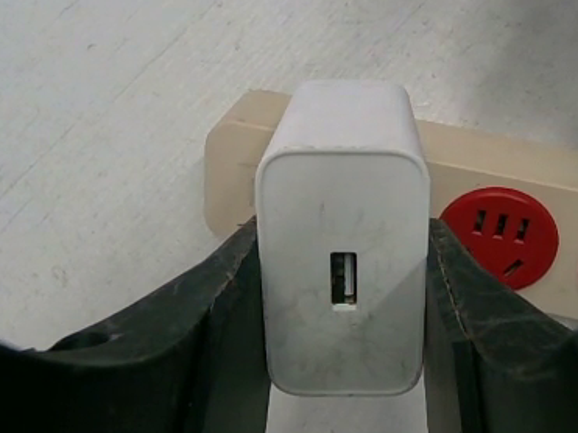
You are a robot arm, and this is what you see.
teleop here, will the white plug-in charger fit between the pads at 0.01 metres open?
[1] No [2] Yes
1
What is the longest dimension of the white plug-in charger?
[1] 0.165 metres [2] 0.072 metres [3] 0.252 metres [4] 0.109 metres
2
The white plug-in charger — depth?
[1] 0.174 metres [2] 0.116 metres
2
